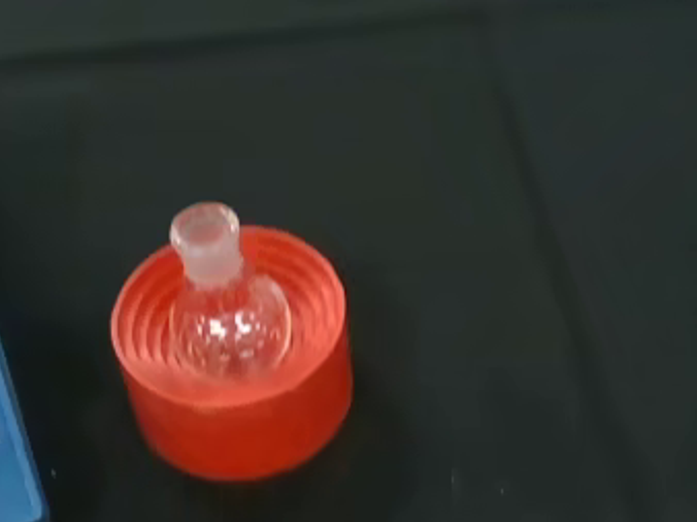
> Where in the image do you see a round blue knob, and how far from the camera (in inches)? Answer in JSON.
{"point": null, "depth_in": null}
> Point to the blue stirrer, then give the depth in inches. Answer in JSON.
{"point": null, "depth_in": null}
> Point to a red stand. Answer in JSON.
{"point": [234, 432]}
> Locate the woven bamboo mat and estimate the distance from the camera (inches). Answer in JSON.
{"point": null, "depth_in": null}
